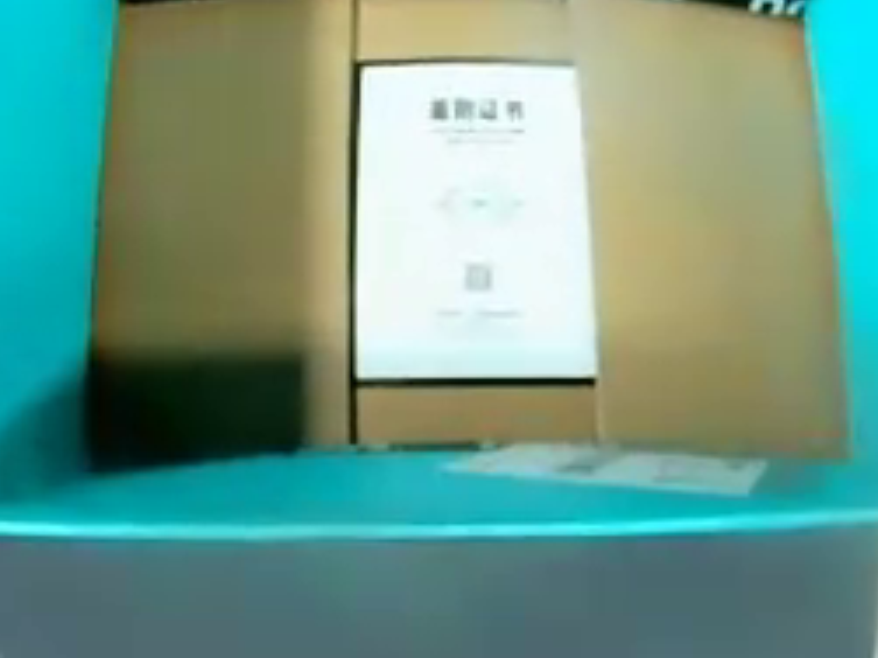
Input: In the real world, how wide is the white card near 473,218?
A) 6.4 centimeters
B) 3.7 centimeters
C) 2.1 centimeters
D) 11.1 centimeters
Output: D
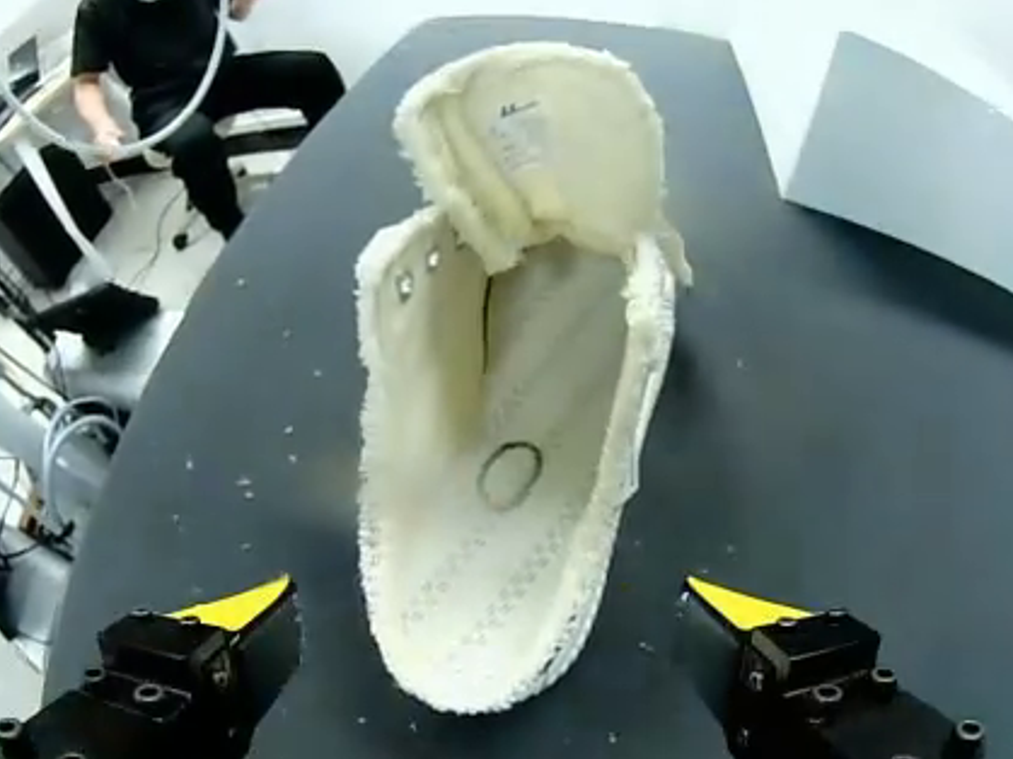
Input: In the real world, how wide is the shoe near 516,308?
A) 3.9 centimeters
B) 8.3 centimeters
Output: B
